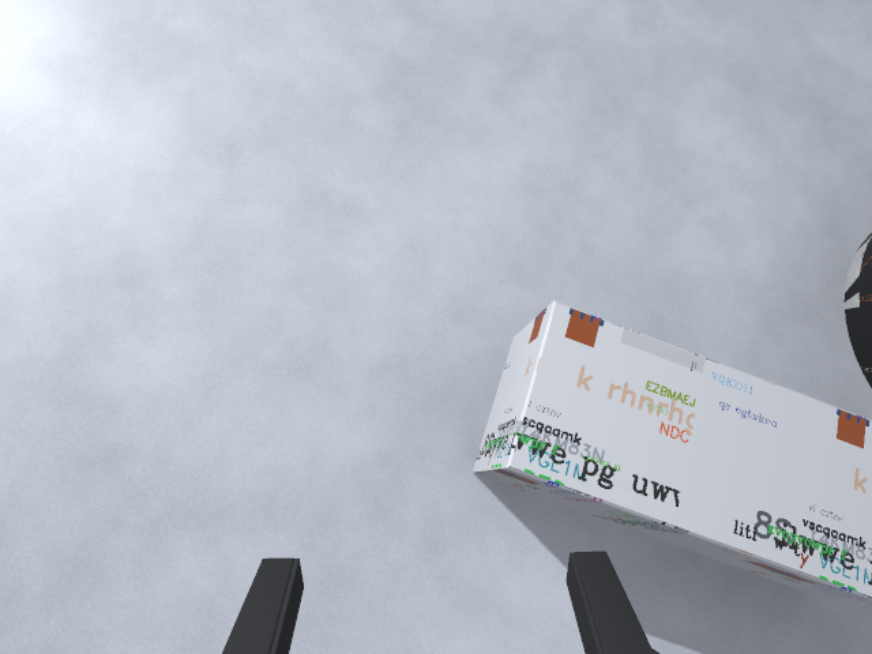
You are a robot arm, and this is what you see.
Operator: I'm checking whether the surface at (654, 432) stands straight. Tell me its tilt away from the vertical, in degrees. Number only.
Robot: 90
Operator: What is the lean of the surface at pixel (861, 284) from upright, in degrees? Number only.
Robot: 18
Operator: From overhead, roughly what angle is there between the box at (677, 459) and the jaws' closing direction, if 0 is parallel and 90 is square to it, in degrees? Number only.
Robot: 20
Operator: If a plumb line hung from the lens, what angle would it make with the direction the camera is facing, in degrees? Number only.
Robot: 18
